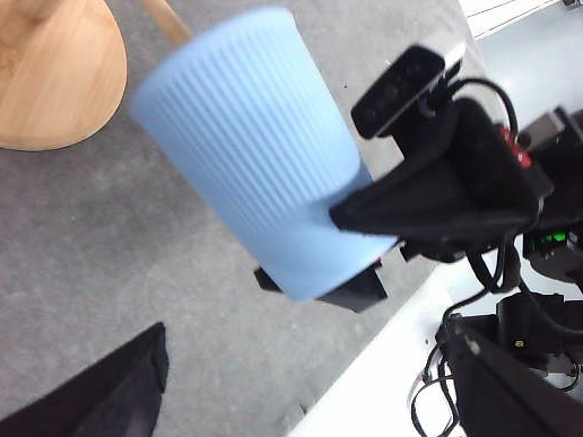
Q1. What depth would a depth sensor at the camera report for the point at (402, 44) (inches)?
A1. 27 in

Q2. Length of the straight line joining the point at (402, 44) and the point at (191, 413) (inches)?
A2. 21 in

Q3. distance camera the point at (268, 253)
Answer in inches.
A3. 8 in

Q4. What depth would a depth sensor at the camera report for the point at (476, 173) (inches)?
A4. 9 in

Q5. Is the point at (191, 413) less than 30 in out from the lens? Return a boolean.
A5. True

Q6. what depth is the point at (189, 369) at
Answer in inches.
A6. 15 in

